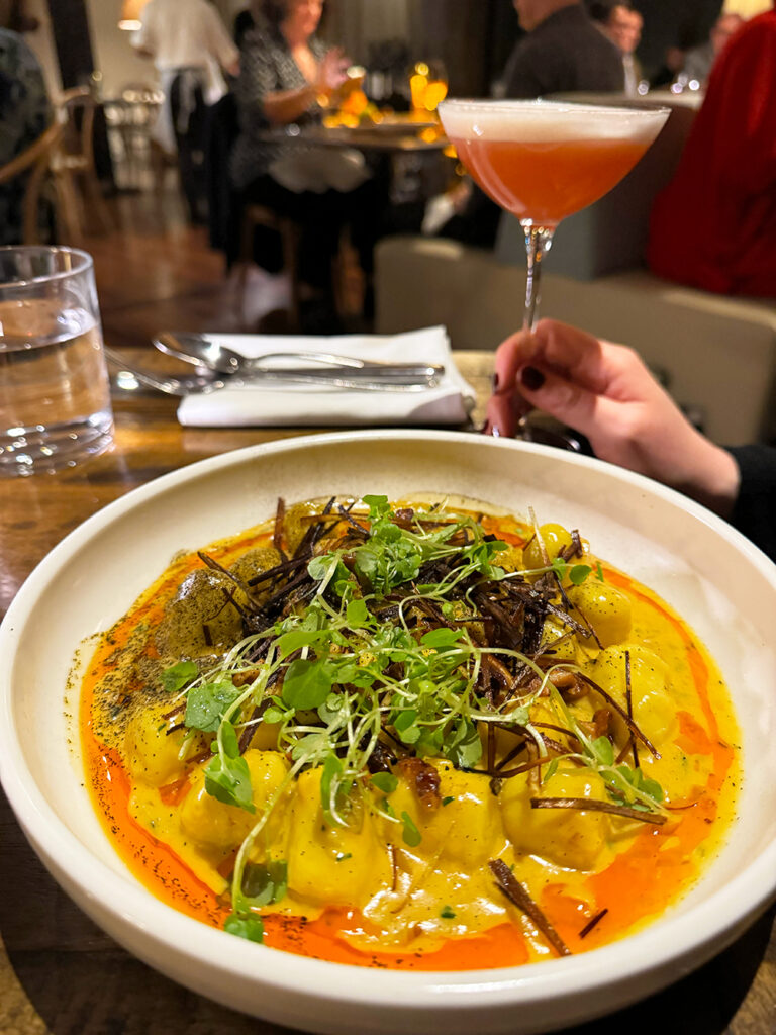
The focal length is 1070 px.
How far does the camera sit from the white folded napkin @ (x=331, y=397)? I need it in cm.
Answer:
61.6cm.
